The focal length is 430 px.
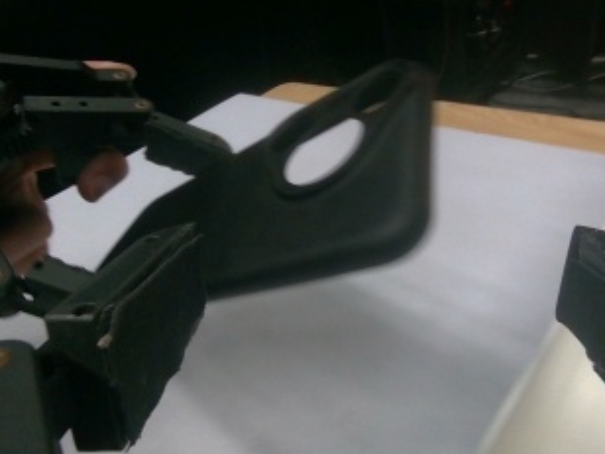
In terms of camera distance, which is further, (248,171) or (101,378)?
(248,171)

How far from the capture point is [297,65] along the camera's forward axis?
1.566m

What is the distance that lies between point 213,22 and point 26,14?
494 mm

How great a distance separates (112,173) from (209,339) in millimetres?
142

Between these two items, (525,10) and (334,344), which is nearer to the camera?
(334,344)

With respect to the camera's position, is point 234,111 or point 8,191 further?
point 234,111

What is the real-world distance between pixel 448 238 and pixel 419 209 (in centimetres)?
23.5

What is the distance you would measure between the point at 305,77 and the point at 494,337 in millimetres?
1486

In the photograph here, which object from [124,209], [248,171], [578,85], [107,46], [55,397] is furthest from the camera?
[578,85]

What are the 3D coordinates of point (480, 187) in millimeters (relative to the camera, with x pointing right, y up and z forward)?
(153, 34, 354)

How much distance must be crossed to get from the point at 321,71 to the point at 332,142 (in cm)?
120.3

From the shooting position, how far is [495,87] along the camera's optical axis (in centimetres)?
182.2

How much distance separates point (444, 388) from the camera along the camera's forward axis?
0.229 metres

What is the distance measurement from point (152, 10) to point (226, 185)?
1.157 metres

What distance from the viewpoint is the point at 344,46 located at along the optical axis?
60.93 inches

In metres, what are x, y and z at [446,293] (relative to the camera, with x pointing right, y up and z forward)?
(0.097, -0.045, 0.278)

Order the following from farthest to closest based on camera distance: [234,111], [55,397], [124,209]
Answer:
[234,111]
[124,209]
[55,397]

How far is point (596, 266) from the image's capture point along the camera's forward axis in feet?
0.253

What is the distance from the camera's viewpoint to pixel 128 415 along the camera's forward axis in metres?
0.068

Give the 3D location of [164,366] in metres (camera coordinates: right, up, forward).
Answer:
(-0.024, -0.025, 0.078)

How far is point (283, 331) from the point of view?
291 mm

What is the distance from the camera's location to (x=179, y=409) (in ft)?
0.869

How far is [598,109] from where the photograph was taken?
60.53 inches
